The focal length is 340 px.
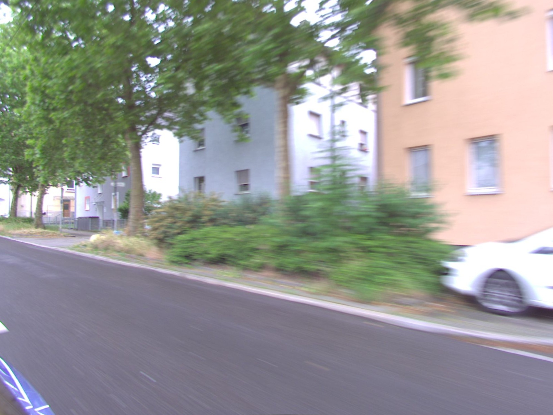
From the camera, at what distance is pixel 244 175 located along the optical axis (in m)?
17.0

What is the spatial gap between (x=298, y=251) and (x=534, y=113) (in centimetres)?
751

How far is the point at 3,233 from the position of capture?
24.0 meters

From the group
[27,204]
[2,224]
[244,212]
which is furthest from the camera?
[27,204]

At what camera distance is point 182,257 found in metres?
8.79

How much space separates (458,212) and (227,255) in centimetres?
465

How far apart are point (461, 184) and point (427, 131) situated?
194 cm

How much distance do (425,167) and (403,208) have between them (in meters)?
6.01

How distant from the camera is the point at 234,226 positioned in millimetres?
9092

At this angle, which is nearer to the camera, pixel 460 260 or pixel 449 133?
pixel 460 260

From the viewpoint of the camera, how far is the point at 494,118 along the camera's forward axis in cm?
945

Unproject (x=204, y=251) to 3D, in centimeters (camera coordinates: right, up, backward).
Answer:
(-165, -99, -801)

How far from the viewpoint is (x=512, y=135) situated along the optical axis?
917 cm

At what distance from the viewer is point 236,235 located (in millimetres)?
7976

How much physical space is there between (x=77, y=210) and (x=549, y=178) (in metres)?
44.8

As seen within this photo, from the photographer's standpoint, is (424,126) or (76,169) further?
(76,169)

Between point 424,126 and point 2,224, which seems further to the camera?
point 2,224

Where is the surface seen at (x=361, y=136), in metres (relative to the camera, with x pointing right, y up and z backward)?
(5.00, 4.02, -19.99)

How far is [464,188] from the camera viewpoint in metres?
10.0

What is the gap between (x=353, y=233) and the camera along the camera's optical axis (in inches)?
244

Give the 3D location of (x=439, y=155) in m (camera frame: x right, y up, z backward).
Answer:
(5.02, 1.54, -10.45)

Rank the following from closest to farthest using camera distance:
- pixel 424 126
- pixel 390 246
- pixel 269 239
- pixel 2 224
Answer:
pixel 390 246
pixel 269 239
pixel 424 126
pixel 2 224

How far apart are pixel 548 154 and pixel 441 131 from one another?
278 centimetres
